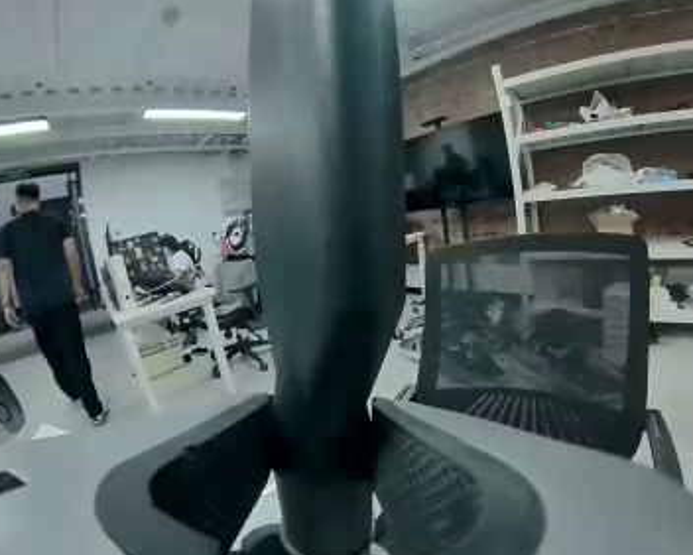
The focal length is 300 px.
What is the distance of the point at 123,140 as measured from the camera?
389.0cm

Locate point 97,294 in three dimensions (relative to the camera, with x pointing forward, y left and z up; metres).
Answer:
(4.256, 4.359, -0.368)

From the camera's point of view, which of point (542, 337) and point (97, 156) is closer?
point (542, 337)

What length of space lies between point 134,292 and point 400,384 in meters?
1.849

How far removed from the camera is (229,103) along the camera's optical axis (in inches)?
141.57

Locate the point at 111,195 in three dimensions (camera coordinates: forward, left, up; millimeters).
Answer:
(4109, 4024, 1356)

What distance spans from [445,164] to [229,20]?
8.119ft

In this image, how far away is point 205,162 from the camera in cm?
514.1

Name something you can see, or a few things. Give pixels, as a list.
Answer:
- dark flat nozzle (325, 136)
- person (48, 296)

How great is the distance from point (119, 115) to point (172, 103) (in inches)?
39.12

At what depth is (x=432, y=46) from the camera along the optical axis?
2.719m

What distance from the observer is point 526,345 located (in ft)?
2.011

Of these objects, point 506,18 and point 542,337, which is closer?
point 542,337

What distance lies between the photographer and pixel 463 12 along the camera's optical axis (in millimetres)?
2371

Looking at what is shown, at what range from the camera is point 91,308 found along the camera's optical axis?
4.198 metres

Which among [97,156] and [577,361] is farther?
[97,156]

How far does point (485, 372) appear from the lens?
653 mm

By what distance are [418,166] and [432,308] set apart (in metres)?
2.532
